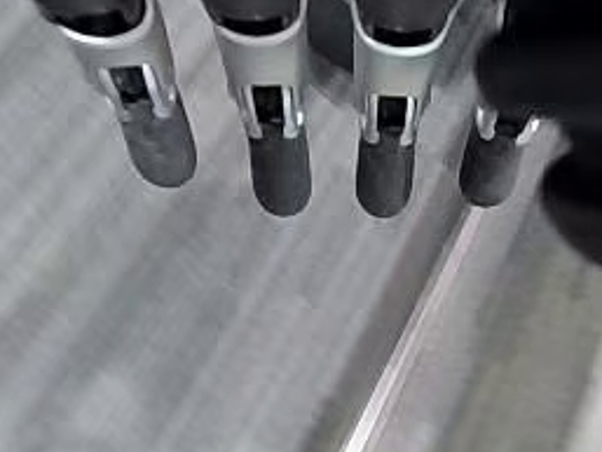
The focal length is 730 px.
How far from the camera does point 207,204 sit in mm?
575

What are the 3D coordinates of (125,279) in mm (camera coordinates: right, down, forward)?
(-125, 41, 547)

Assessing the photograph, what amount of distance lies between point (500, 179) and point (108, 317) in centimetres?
42.0

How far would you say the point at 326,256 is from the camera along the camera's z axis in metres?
0.592

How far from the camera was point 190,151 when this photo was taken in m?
0.173

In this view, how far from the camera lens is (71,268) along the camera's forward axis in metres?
0.539

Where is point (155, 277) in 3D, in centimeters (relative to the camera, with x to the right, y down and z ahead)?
(-10.5, 3.9, 55.3)

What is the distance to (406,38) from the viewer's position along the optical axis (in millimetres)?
136

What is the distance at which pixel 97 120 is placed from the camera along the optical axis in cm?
56.7

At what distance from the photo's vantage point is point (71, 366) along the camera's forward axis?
0.524m

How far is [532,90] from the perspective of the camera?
6.2 cm

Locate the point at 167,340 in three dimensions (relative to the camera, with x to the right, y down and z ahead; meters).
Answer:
(-0.097, 0.085, 0.544)

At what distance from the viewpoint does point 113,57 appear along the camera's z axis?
0.135 m
